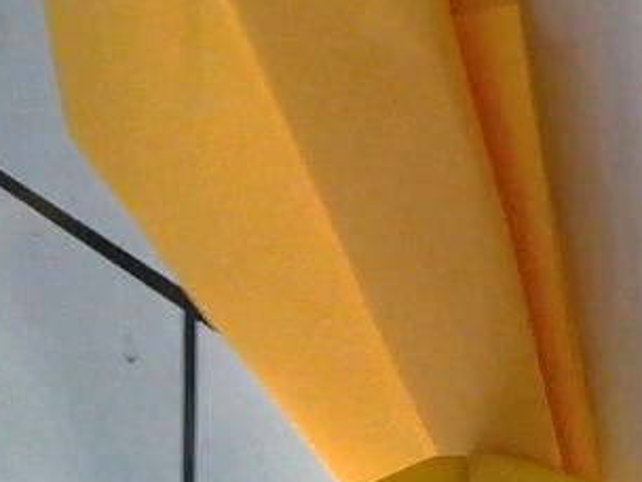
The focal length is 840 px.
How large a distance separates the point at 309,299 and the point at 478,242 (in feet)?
0.104

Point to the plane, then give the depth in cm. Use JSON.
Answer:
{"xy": [281, 58], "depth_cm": 9.8}

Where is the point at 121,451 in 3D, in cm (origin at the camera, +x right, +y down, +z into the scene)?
(-3.8, 4.0, 17.0)

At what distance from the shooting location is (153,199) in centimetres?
13.4

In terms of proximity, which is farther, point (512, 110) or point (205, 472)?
point (205, 472)

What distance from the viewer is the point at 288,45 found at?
0.097m

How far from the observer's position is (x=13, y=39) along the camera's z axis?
0.162 m

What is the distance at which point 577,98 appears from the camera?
0.077m

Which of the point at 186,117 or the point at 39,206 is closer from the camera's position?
the point at 186,117

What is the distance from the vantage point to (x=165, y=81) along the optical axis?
12.2 cm

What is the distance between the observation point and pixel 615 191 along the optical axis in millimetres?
76

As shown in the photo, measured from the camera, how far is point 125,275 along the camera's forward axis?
152mm

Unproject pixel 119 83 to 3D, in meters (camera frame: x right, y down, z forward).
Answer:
(-0.030, -0.024, 0.132)

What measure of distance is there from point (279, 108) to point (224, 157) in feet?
0.053

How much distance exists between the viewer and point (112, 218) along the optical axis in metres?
0.150

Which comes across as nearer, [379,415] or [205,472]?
[379,415]

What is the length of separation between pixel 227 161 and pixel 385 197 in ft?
0.102

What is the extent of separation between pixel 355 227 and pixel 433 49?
0.024 meters
